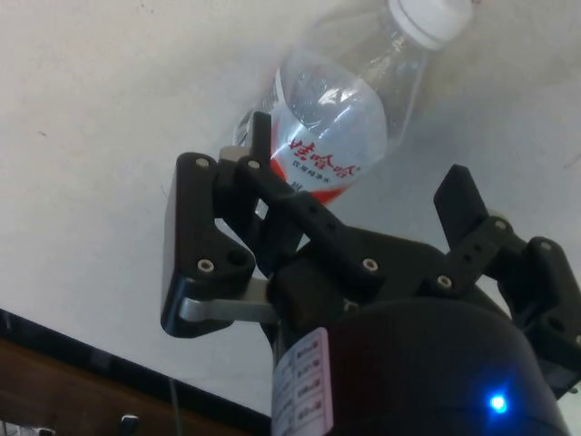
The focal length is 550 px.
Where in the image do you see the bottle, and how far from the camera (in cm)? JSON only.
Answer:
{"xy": [341, 118], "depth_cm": 24.5}

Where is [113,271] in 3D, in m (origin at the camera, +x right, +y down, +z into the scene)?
(-0.155, 0.038, 0.483)

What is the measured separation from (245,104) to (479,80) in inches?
4.99

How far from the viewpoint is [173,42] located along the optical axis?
0.286 m

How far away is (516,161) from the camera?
33.2 centimetres

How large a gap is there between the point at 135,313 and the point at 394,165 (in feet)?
1.060

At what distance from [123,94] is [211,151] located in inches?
2.40

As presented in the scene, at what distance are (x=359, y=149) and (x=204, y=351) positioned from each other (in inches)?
16.47

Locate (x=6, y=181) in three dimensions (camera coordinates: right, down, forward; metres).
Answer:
(-0.201, -0.033, 0.393)

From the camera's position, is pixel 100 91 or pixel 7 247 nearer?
pixel 100 91

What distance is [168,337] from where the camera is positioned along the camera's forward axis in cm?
58.8

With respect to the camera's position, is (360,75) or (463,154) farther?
(463,154)

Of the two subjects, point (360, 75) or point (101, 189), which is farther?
point (101, 189)

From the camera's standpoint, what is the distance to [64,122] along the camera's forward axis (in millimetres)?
340

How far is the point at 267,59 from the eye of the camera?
28.9cm

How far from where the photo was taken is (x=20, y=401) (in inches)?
37.12

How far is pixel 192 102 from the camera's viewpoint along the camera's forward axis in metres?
0.317

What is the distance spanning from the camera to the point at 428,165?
0.342 meters
